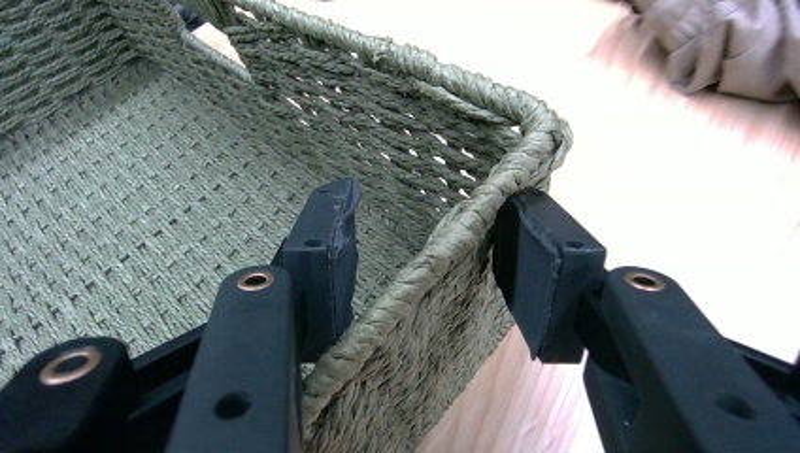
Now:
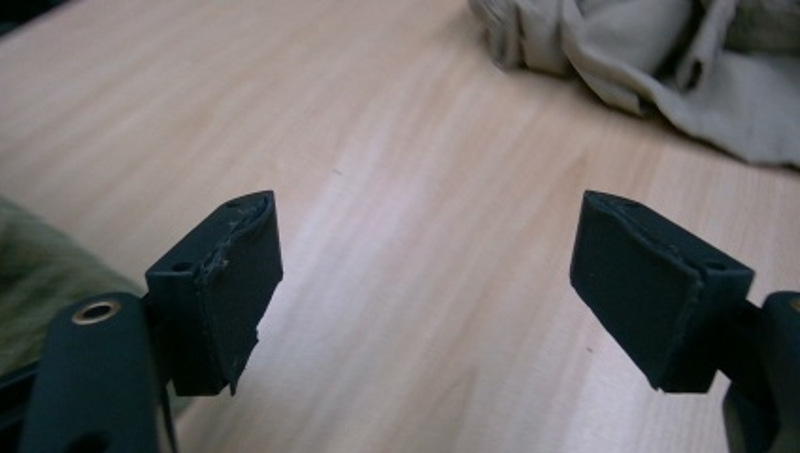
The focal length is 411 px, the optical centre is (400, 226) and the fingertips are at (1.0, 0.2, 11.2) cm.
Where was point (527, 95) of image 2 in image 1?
[724, 123]
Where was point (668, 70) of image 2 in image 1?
out of view
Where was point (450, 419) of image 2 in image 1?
out of view
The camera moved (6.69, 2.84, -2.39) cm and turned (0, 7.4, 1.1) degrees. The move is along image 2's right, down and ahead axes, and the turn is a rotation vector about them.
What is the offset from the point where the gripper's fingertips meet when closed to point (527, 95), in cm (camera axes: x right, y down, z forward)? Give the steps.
In image 1: (724, 123)
Lens distortion: small
Corrected for the turn = (724, 123) rotated by (0, -7.4, -1.1) degrees = (644, 127)
Parallax in x = 644 - 527 = 117 px
Pixels from centre = 644 - 400 = 244 px
Depth = (focal length * move right - pixels from centre * move ahead) / parallax = (411 * 6.69 - 244 * (-2.39)) / 117 = (2749.59 - (-583.16)) / 117 = 3332.75 / 117 = 28.5 cm
Right of the camera = (x - centre x) * depth / focal length = (527 - 400) * 28.5 / 411 = 8.8 cm
Down from the camera = (y - centre y) * depth / focal length = (95 - 226) * 28.5 / 411 = -9.1 cm
From the fingertips = (right, down, depth) - fingertips = (8.8, -9.1, 28.5) - (1.0, 0.2, 11.2) = (7.8, -9.3, 17.3) cm
Between the fingers? no
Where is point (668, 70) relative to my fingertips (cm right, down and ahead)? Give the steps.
In image 1: out of view, so can't triangulate
Depth ≈ 25.5 cm
Right of the camera ≈ 16.9 cm
Down from the camera ≈ -9.8 cm
From the fingertips = (right, down, depth) - fingertips = (16.9, -9.8, 25.5) - (1.0, 0.2, 11.2) = (15.9, -10.0, 14.3) cm
Between the fingers? no
